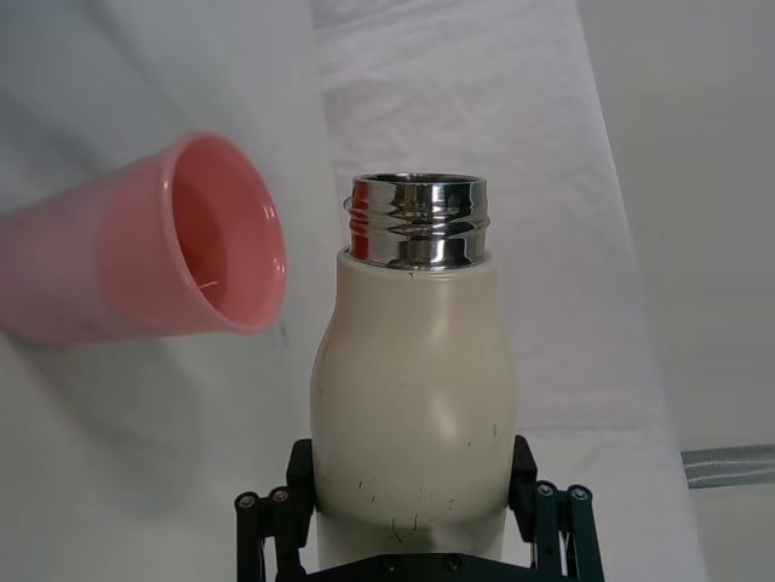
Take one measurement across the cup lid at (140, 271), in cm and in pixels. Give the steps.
Real size ≈ 5.6 cm
Edge pixels: (134, 162), (145, 337)
Apparent size = √((145 − 134)² + (337 − 162)²) = 175 px
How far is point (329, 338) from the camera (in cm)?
14.3
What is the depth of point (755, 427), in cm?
66.7
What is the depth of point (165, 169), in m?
0.131
